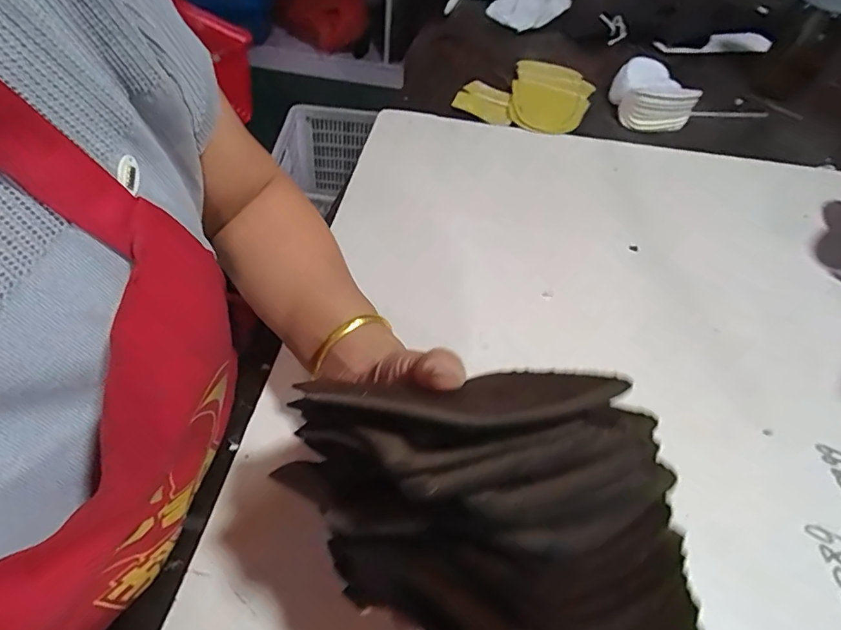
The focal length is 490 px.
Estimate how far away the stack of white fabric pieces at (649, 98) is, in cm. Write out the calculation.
Edge pixels: (614, 76), (687, 121)
True size: about 11.2 cm
Apparent size = sqrt((687 - 614)^2 + (121 - 76)^2) = 86 px
Distance from the camera = focal length * true size / apparent size = 490 * 11.2 / 86 = 63.8 cm
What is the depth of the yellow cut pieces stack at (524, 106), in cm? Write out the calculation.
Edge pixels: (461, 88), (587, 111)
True size: about 17.4 cm
Apparent size = sqrt((587 - 461)^2 + (111 - 88)^2) = 128 px
Distance from the camera = focal length * true size / apparent size = 490 * 17.4 / 128 = 66.6 cm
